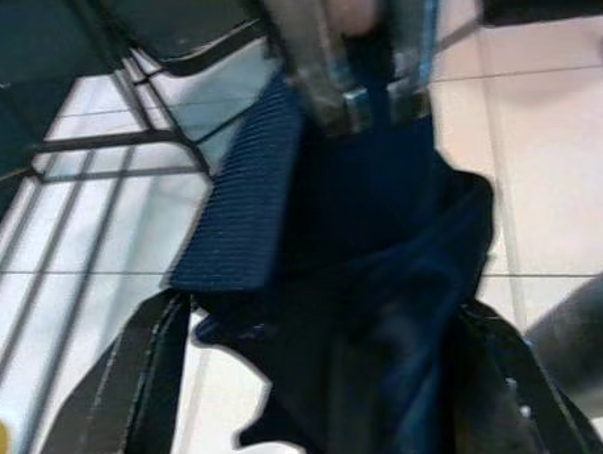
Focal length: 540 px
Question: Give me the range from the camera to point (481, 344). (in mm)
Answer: 85 millimeters.

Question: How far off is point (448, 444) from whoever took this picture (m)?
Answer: 0.092 meters.

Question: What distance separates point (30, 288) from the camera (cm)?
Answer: 108.1 centimeters.

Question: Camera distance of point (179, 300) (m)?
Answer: 0.099 meters.

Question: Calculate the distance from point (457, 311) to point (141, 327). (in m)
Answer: 0.057 meters.

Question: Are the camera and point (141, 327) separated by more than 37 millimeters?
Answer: Yes.

